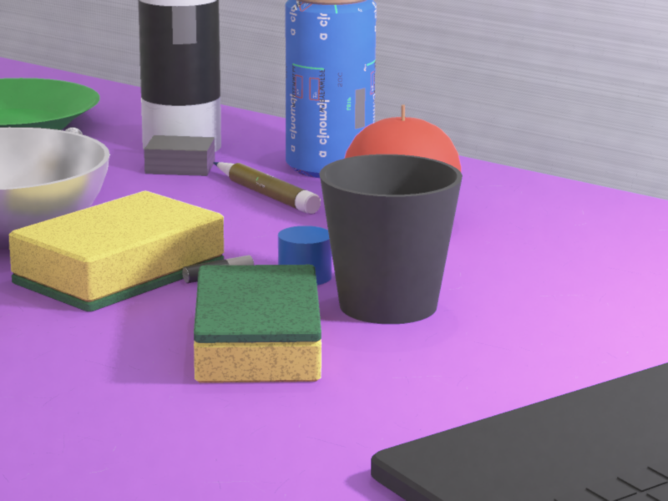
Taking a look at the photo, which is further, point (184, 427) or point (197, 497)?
point (184, 427)

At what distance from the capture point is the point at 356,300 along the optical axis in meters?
0.995

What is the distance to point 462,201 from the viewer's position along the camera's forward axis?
120.8 centimetres

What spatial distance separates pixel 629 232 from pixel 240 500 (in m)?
0.446

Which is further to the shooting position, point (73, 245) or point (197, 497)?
point (73, 245)

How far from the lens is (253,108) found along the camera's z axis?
5.732 feet

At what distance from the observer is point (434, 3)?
1579mm

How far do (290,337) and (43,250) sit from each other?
0.192m

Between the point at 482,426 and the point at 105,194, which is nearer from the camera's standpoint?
the point at 482,426

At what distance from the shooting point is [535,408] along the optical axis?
2.824 feet

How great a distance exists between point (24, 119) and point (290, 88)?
10.07 inches

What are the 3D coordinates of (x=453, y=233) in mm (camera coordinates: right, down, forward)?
(79, -11, 1145)

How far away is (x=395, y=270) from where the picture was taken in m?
0.978

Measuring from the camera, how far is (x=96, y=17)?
1848 millimetres

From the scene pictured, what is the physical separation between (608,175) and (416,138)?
0.441m

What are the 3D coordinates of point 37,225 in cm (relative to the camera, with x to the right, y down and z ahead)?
(-18.0, -1.5, 105.2)

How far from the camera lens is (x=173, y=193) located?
1220 millimetres
